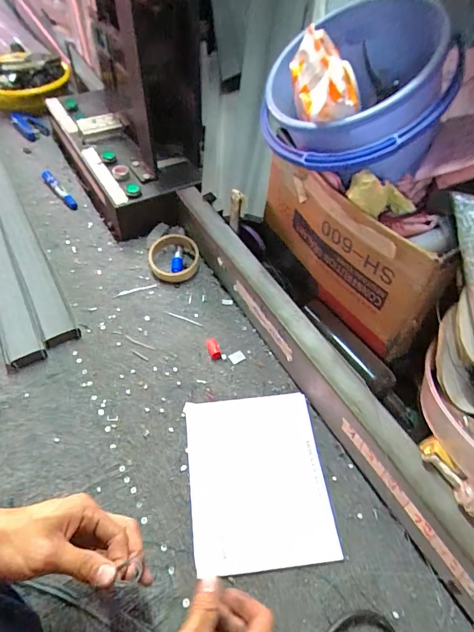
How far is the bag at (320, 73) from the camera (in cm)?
42.3
